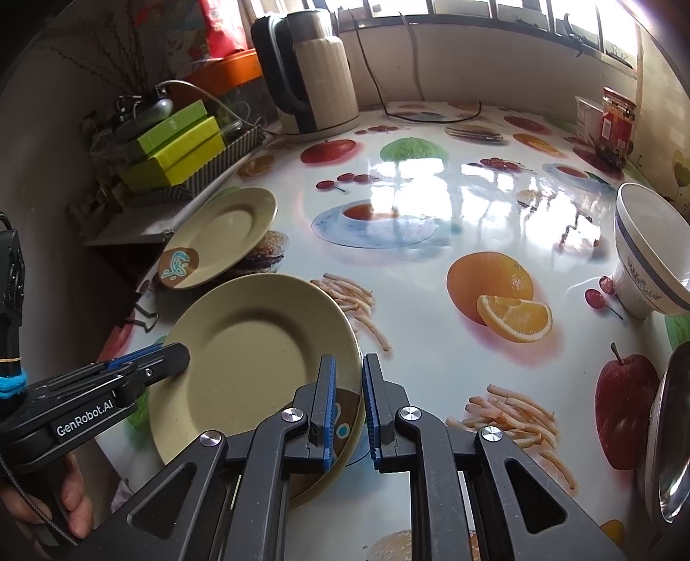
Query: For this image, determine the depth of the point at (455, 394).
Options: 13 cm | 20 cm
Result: 13 cm
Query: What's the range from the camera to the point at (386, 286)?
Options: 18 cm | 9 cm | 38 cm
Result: 18 cm
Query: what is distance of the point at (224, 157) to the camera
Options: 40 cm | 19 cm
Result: 40 cm
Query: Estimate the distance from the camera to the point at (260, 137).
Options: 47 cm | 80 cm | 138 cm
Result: 47 cm
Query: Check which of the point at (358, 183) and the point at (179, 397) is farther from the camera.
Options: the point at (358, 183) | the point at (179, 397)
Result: the point at (358, 183)
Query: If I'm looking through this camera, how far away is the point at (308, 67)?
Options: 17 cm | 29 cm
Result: 29 cm
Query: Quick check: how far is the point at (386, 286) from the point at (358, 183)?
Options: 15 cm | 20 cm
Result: 15 cm
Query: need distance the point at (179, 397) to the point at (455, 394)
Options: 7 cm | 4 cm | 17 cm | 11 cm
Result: 17 cm
